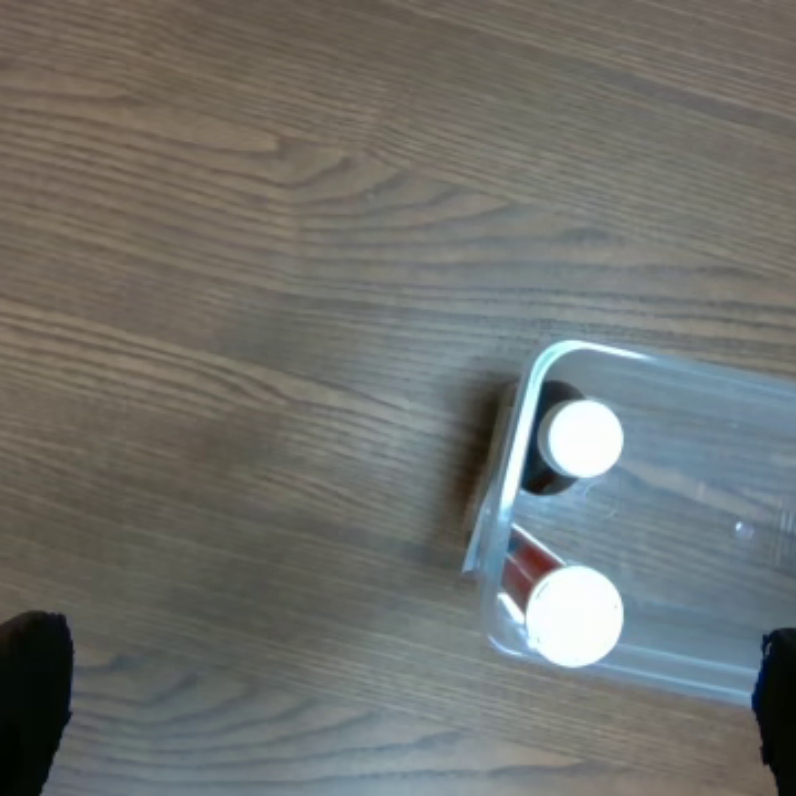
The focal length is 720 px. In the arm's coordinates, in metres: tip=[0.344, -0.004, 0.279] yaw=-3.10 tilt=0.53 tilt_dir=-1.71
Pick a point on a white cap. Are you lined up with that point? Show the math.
White cap: at (573, 611)
Going straight down, the gripper lands at: (354, 496)
Error right in the picture ~ 0.072 m
Error up in the picture ~ -0.029 m
Picture right, in the arm's axes = (cos(yaw), sin(yaw)) = (cos(-3.10), sin(-3.10)) = (-0.999, -0.042)
Picture up, in the arm's axes = (-sin(yaw), cos(yaw)) = (0.042, -0.999)
Move = error right * picture right + error up * picture up = 0.072 * (-0.999, -0.042) + (-0.029) * (0.042, -0.999) = (-0.073, 0.026) m
Target = tip + move = (0.344, -0.004) + (-0.073, 0.026) = (0.271, 0.022) m
Length of the move = sqrt((-0.073)**2 + 0.026**2) = 0.077 m
Lined up (within 0.02 m)? 0.077 >= 0.02, so no
